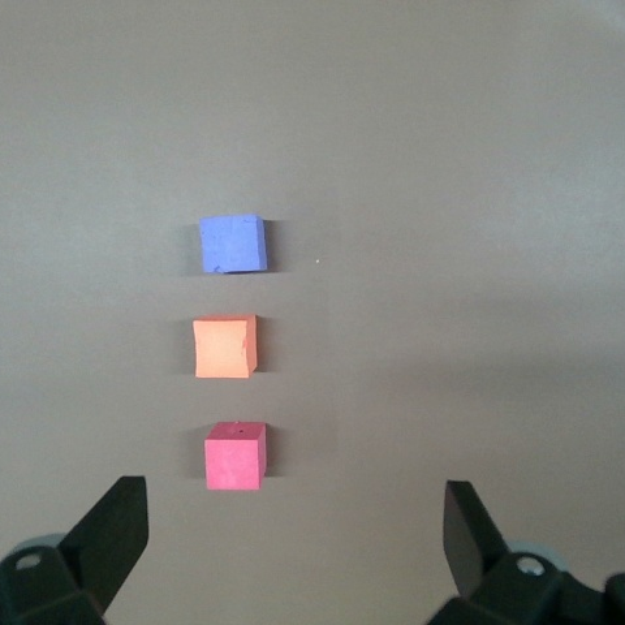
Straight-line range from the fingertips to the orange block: 40 centimetres.
